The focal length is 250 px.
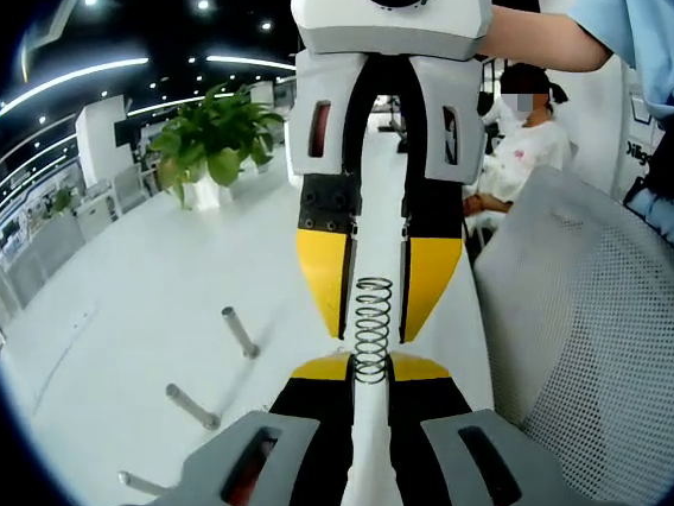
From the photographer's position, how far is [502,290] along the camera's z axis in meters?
0.214

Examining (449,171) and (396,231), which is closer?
(449,171)

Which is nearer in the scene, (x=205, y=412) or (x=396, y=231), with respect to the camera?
(x=205, y=412)

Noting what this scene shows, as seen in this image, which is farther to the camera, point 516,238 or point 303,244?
point 516,238

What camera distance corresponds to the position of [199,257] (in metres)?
0.393

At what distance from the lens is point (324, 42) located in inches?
3.05

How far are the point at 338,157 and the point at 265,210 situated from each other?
46.4cm

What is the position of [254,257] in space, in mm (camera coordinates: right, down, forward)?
(-127, 7, 371)

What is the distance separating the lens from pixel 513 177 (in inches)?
26.84

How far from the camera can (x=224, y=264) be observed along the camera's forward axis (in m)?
0.364

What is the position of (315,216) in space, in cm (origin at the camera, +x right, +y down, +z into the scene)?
(-0.9, -1.4, 10.0)

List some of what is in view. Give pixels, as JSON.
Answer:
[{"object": "spring", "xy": [374, 326]}]

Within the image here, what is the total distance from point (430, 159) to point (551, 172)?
20.7cm

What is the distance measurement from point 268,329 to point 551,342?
0.265 metres

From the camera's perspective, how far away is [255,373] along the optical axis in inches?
7.99

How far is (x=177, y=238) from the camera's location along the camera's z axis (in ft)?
1.557

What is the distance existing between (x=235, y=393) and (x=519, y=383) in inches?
9.61

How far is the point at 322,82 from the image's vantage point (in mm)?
89
